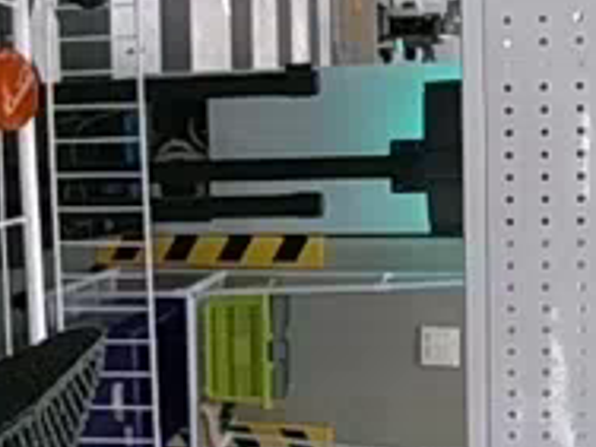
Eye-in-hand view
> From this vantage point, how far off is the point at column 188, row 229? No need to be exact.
It's 94 in away.
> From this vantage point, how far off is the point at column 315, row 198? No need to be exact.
It's 69 in away.
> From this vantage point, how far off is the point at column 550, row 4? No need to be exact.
It's 18 in away.
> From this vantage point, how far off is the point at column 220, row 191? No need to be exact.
It's 93 in away.
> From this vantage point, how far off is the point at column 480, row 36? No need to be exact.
It's 19 in away.
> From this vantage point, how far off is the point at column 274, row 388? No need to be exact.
It's 80 in away.
